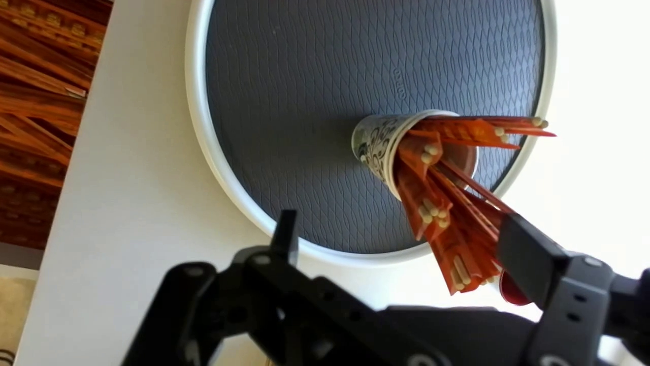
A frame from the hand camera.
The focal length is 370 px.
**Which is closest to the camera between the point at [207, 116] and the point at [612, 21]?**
The point at [207, 116].

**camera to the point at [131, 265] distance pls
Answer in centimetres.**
40.5 cm.

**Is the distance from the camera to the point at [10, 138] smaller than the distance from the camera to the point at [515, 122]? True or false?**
False.

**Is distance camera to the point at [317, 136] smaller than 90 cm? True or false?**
True.

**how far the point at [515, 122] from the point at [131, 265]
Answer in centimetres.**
39.4 cm.

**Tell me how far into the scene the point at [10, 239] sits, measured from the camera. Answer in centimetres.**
47.3 cm.

